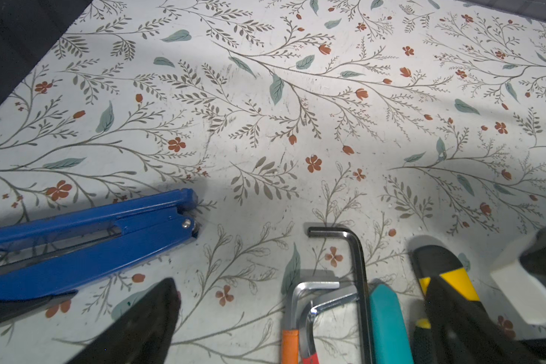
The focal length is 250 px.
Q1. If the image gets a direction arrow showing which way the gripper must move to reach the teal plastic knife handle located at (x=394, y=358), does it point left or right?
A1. right

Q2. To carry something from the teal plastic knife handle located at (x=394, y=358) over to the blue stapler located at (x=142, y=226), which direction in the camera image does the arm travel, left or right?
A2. left

